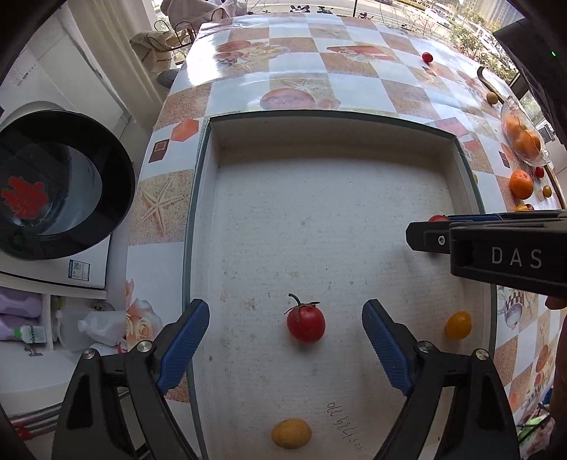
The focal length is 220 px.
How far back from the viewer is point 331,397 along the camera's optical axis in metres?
0.12

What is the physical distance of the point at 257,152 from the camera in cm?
16.3

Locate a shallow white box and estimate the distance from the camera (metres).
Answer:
(329, 141), 0.160 metres

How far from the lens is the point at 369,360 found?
0.12 metres

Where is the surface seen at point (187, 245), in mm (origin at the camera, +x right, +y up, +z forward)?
(-55, -2, 114)

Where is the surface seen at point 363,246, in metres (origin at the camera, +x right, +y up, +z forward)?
(0.053, -0.003, 0.143)

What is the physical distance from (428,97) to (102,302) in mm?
1131

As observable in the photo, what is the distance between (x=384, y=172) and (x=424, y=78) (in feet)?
0.72

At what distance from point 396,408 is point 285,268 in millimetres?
139

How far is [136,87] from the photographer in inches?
22.86

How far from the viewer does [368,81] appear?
18.9 centimetres

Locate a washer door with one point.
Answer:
[53, 184]

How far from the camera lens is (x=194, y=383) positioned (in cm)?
9.8

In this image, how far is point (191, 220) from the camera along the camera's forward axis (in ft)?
0.39

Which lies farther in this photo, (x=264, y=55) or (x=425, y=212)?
(x=264, y=55)

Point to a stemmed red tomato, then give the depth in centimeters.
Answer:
(305, 322), 11.4 centimeters

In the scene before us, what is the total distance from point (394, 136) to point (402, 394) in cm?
20.2

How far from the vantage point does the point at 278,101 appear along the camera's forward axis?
7.11 inches

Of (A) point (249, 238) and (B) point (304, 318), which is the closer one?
(B) point (304, 318)

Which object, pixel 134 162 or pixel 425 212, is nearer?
pixel 425 212
